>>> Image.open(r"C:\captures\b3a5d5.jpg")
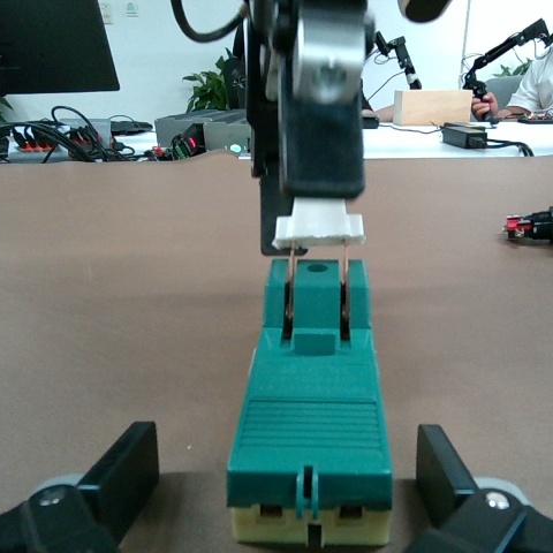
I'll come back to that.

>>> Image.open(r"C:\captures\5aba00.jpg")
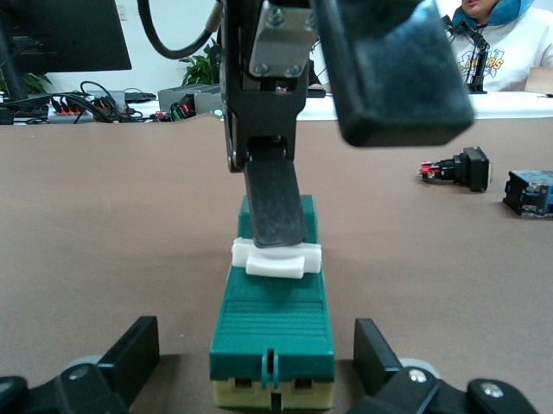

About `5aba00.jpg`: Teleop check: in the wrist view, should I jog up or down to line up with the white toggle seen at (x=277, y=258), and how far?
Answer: 4.3 centimetres up.
